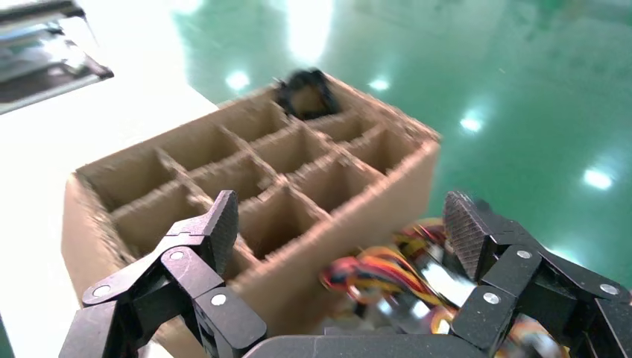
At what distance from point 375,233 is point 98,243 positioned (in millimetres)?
310

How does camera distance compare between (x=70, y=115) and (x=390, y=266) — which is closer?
(x=390, y=266)

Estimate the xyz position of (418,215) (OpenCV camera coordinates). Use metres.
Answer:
(0.148, 0.049, 0.481)

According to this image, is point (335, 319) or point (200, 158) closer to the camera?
point (335, 319)

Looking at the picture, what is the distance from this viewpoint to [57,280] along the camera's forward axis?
0.559m

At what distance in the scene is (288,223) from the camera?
16.82 inches

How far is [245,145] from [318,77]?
175mm

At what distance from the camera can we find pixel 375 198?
0.370 metres

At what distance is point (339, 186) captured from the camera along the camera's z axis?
46.1cm

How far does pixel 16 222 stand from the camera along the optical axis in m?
0.648

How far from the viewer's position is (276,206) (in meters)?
0.404

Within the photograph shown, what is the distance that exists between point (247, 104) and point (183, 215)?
19.6cm

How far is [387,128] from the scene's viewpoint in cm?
48.2

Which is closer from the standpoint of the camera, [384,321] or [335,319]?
[384,321]

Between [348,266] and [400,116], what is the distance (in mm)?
252

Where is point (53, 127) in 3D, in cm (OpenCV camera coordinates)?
(-70.7, -14.8, 85.9)

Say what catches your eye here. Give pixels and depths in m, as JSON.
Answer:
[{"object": "box", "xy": [254, 187], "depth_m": 0.461}]

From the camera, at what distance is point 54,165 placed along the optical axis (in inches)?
30.09
